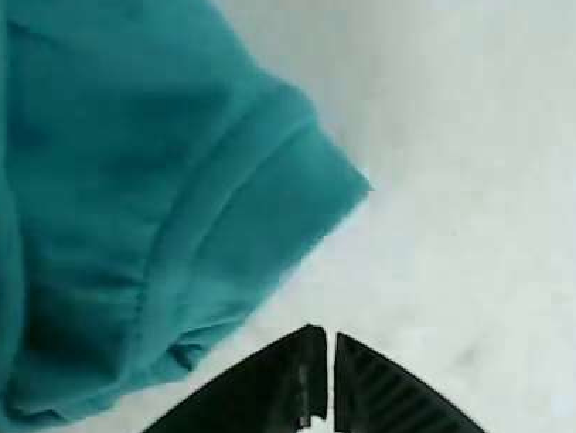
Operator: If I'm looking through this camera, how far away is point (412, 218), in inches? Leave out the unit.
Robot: 5.7
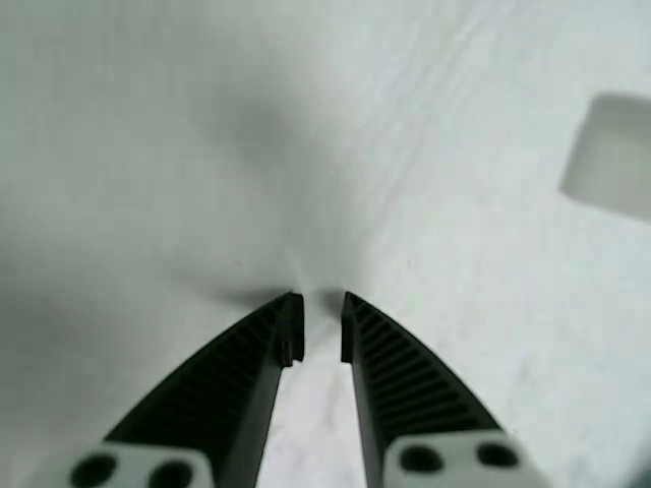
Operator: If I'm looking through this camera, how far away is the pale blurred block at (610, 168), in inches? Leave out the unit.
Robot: 6.1
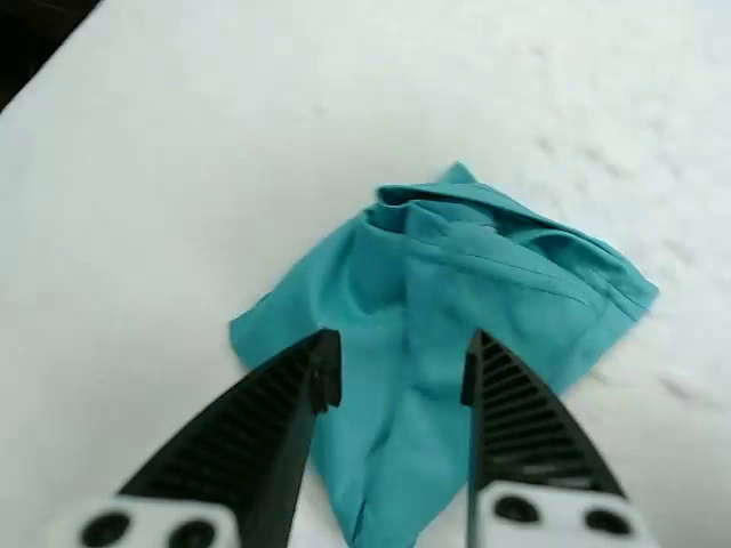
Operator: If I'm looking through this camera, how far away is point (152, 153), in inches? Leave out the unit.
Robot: 12.0
